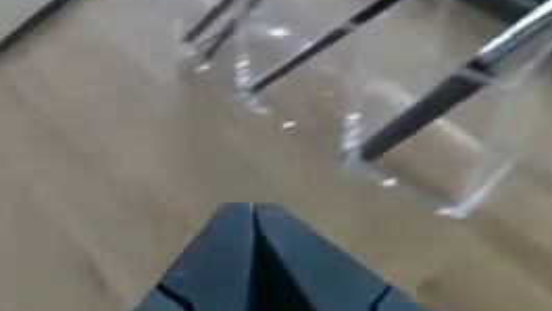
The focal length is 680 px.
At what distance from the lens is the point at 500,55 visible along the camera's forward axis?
28.3cm

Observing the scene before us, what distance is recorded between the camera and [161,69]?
1.230 ft

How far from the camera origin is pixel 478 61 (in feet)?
0.947

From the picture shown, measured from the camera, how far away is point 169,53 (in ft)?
1.266

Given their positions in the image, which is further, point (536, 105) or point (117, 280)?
point (536, 105)

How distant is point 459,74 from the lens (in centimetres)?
29.1

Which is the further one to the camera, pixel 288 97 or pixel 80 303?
pixel 288 97

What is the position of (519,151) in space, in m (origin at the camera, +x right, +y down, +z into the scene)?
(0.115, -0.003, 0.343)

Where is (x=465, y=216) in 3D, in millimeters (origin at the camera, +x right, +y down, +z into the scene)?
(82, 26, 313)

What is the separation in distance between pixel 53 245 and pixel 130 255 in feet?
0.114

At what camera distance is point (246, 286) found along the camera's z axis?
7.7cm

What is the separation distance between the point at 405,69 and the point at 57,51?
0.648ft

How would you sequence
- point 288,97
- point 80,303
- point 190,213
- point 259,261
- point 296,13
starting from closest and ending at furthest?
point 259,261, point 80,303, point 190,213, point 288,97, point 296,13

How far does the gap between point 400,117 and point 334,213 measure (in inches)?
2.04

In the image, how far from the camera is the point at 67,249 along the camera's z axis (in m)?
0.289

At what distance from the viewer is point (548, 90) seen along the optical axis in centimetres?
37.5

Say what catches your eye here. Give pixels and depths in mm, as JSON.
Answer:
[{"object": "loose brush", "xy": [55, 7], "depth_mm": 410}, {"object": "holder", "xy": [382, 92], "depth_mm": 367}]

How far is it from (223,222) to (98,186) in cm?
23.0
